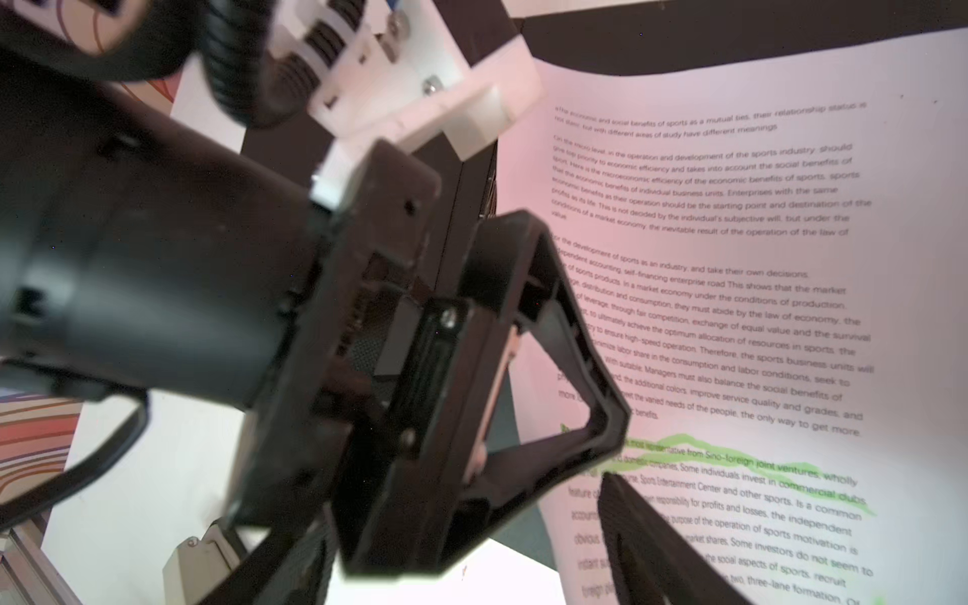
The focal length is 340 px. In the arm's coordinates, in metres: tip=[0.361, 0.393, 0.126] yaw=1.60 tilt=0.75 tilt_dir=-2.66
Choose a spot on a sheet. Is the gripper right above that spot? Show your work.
Sheet: at (734, 314)
Going straight down, the gripper lands at: (463, 494)
Gap right in the image ≈ 0.101 m
Gap up in the image ≈ 0.055 m
Image right, in the arm's axes = (cos(yaw), sin(yaw)) = (cos(1.60), sin(1.60)) = (-0.029, 1.000)
Image up, in the arm's axes = (-sin(yaw), cos(yaw)) = (-1.000, -0.029)
Move = gap right * image right + gap up * image up = 0.101 * (-0.029, 1.000) + 0.055 * (-1.000, -0.029) = (-0.058, 0.099) m
Target = tip + move = (0.361, 0.393) + (-0.058, 0.099) = (0.303, 0.492) m
Distance to move = sqrt((-0.058)^2 + 0.099^2) = 0.115 m
Lined up (within 0.02 m)? 0.115 >= 0.02, so no
